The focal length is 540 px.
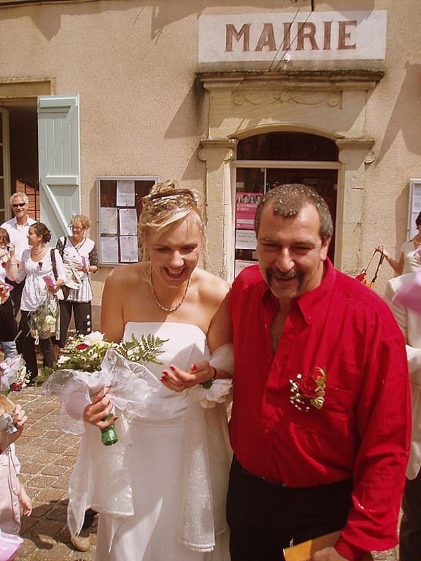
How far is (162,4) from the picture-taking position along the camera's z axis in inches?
296

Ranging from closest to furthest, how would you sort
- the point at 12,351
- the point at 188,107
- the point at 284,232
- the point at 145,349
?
the point at 284,232
the point at 145,349
the point at 12,351
the point at 188,107

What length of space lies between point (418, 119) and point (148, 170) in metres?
3.71

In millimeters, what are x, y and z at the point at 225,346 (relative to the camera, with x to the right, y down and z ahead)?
(67, 297, 2432)

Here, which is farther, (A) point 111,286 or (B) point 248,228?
(B) point 248,228

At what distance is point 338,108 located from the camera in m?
7.16

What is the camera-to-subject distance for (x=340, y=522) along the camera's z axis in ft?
6.74

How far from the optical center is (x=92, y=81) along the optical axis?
308 inches

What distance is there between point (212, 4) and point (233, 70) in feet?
3.08

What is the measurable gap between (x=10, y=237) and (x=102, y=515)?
5888 mm

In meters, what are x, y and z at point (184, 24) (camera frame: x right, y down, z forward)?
(-0.35, -3.52, 7.47)

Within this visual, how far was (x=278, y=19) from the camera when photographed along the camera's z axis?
23.6ft

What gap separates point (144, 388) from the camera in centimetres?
228

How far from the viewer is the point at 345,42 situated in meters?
7.07

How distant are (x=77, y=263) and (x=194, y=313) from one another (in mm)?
4936

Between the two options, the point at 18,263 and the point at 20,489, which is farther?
the point at 18,263

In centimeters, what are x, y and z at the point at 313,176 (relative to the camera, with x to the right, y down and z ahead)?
(146, -148, 777)

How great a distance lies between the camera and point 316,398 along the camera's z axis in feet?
6.25

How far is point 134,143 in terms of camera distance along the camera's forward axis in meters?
7.80

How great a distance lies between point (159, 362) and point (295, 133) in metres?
6.02

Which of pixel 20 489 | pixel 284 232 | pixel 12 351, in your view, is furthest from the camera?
pixel 12 351

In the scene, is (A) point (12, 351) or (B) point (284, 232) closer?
(B) point (284, 232)

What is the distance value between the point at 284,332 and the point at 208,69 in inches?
246
